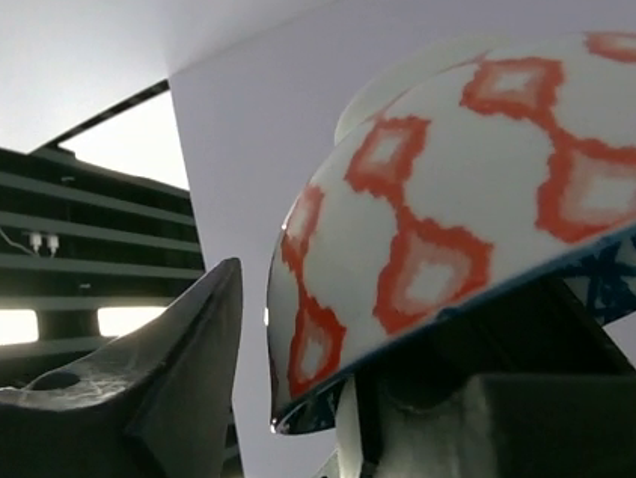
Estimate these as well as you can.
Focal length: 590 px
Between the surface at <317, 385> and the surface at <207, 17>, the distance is 78.8 centimetres.
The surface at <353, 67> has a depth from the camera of 82.4 centimetres.
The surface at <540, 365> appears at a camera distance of 15.3 centimetres.
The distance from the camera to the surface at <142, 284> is 302.2 centimetres.
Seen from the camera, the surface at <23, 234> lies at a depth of 246.5 centimetres.
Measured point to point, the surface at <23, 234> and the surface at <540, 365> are 265.2 centimetres apart.
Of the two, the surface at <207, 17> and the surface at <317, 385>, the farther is the surface at <207, 17>.
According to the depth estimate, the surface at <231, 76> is 89.5 centimetres from the camera.
